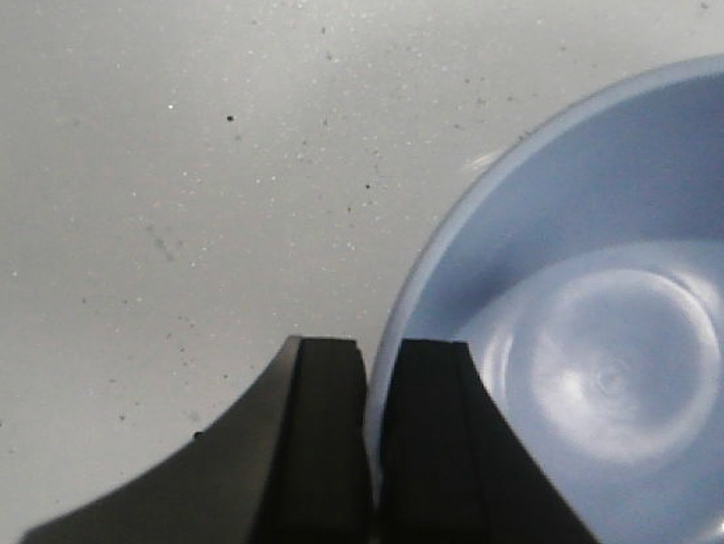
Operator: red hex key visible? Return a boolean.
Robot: False
Operator: Locate the dusty blue matte bowl and estimate the distance from the camera (inches). It may not be in the frame, in which case answer "N/A".
Robot: (614,337), 6.5 in
